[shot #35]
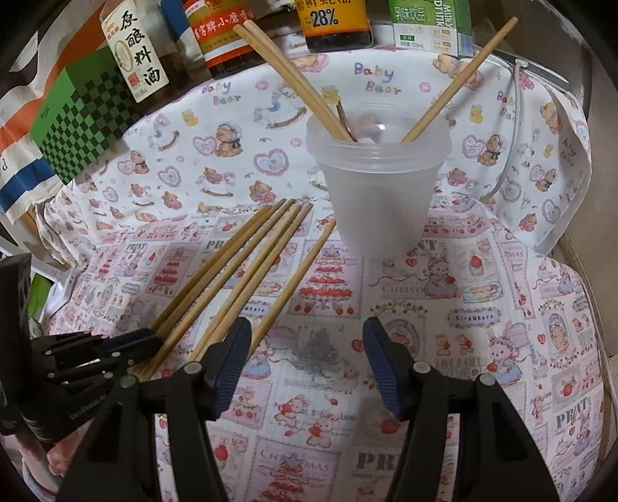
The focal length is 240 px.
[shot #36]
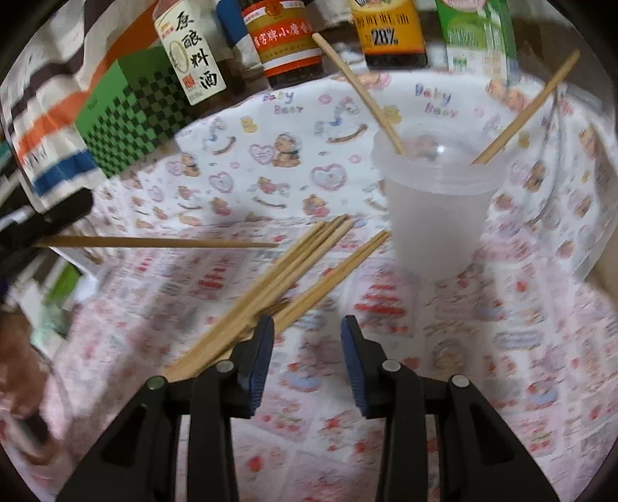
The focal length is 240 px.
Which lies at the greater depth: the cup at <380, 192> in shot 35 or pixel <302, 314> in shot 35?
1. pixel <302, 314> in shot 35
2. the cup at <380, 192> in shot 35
1.

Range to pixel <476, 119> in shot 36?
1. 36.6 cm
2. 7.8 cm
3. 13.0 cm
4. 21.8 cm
3.

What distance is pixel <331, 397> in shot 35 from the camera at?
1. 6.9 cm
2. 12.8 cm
2.

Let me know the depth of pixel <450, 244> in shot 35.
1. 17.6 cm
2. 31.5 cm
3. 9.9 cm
1.

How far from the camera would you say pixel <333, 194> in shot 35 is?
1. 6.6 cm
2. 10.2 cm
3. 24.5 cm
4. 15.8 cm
4.

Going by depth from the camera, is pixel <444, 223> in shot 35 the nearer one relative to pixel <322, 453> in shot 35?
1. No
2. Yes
1.

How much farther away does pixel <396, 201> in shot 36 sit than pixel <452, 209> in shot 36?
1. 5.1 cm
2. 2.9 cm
2.

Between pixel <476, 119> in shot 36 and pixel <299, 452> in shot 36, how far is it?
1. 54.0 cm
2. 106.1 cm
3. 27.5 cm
3.

